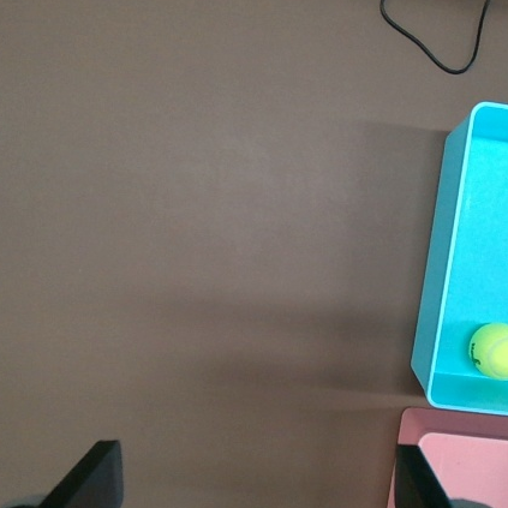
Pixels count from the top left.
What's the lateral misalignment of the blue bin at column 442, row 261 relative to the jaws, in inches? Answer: 7.1 in to the right
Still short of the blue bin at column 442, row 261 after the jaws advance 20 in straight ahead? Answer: Nope
